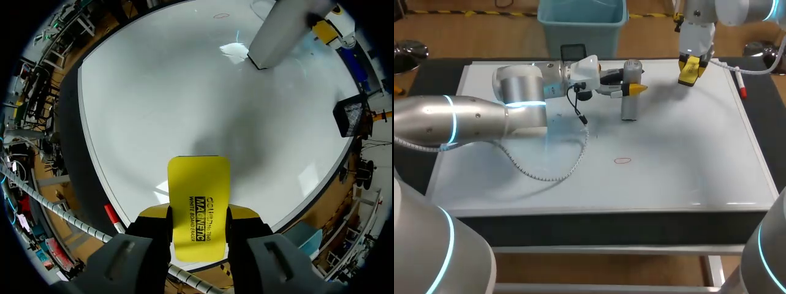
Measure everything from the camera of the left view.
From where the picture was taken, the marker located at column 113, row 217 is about 17.3 centimeters away.
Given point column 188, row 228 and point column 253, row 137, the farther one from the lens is point column 253, row 137.
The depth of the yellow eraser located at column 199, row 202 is 9.1 centimeters.
